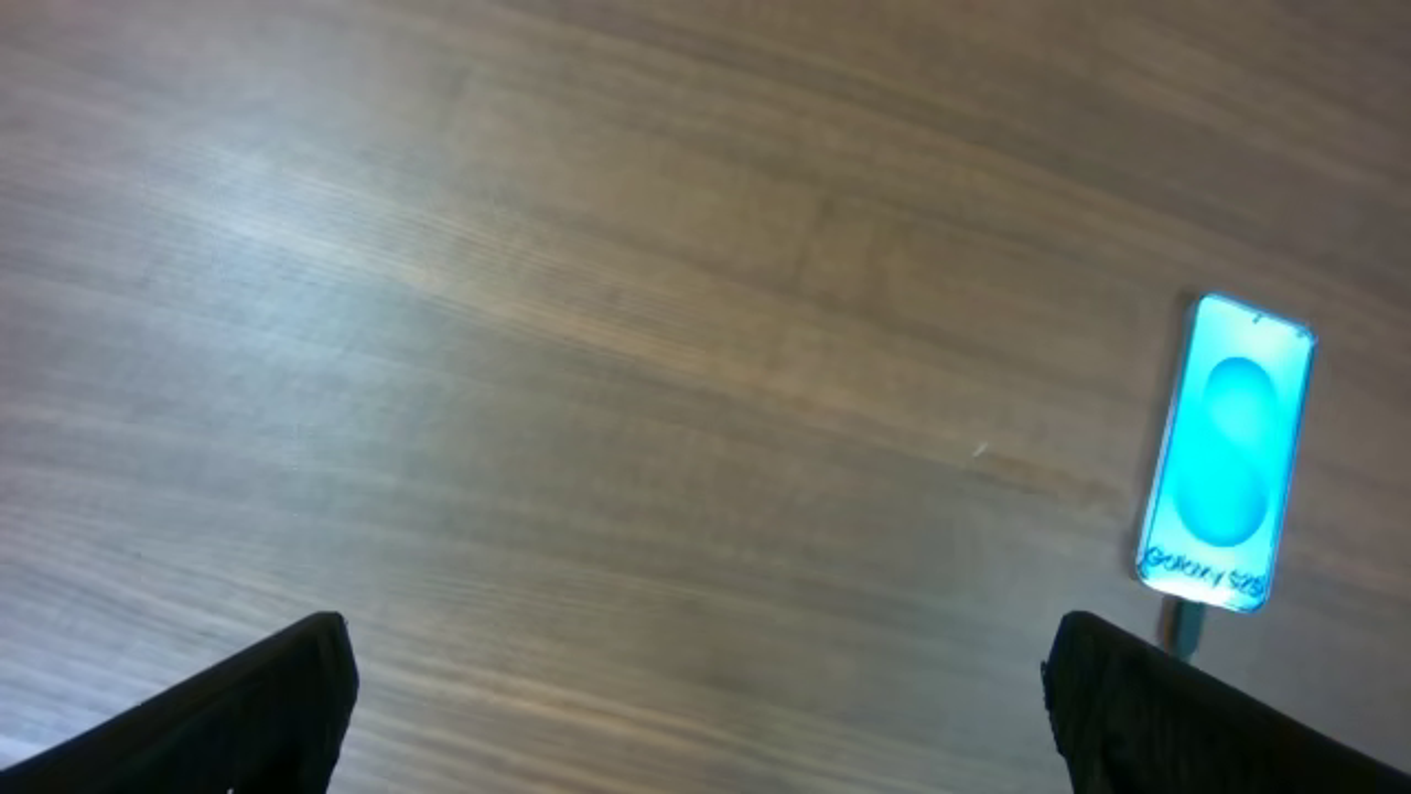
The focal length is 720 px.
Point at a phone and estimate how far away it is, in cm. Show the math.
Position in the image: (1207, 550)
Endpoints: (1196, 601), (1261, 308)
Size in pixels = sqrt((1261 - 1196)^2 + (601 - 308)^2) = 300 px
Physical size: about 14.9 cm
Depth = focal length * physical size / size in pixels = 720 * 14.9 / 300 = 35.8 cm
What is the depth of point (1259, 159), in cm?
37.2
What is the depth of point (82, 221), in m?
0.28
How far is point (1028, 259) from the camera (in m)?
0.34
